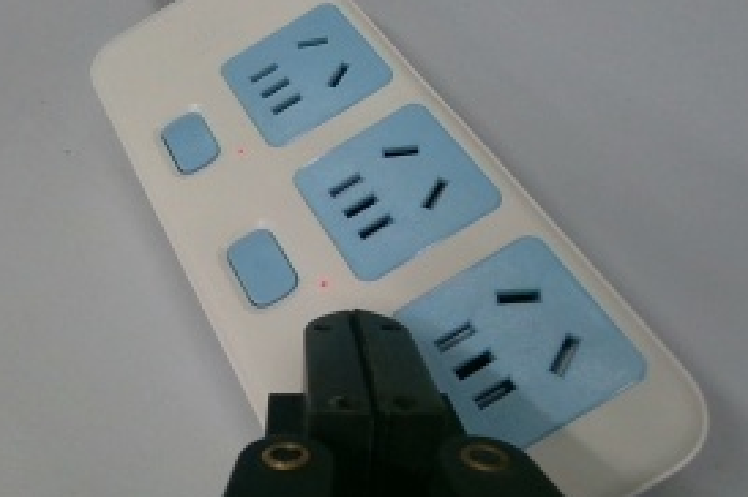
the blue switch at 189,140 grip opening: 1.1 cm
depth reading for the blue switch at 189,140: 14.6 cm
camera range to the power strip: 12.9 cm
